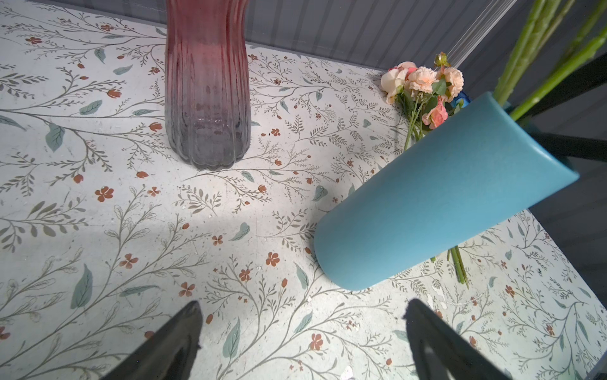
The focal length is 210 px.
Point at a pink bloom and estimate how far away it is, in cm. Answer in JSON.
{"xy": [435, 117], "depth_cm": 48.9}
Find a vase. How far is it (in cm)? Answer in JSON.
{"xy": [207, 108], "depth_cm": 21.4}
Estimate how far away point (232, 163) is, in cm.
28.3
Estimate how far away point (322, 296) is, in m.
0.256
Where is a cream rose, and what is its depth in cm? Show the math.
Pixel: (422, 77)
Edge pixels: (408, 76), (436, 82)
Size in the image = sqrt((436 - 408)**2 + (82 - 76)**2) = 29 px
True size ~ 6.5 cm
Depth = focal length * true size / size in the image = 210 * 6.5 / 29 = 47.1 cm
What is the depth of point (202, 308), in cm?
21.1
